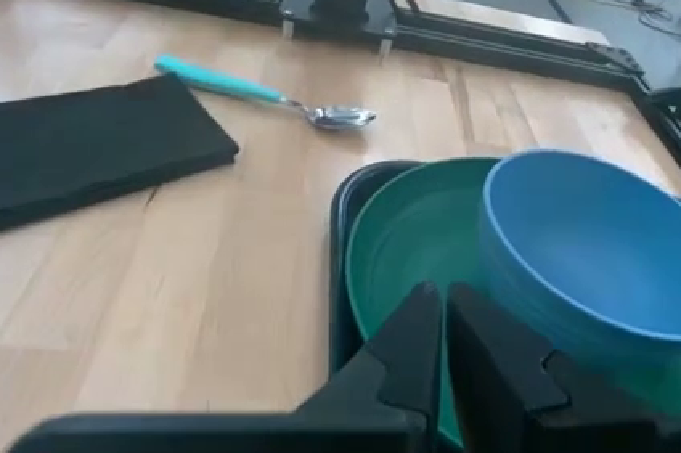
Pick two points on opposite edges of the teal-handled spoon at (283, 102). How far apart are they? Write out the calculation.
Real span ~ 18.5 cm
Edges: (157, 68), (366, 125)
Span in the image = sqrt((366 - 157)**2 + (125 - 68)**2) = 217 px
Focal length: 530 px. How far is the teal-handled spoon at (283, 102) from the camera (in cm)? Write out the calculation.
Depth = focal length * real span / span in the image = 530 * 18.5 / 217 = 45.2 cm
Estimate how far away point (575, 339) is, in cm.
25.6
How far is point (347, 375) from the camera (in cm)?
6.5
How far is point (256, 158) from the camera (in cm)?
40.2
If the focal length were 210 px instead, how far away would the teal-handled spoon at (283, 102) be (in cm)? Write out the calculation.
Depth = focal length * real span / span in the image = 210 * 18.5 / 217 = 17.9 cm
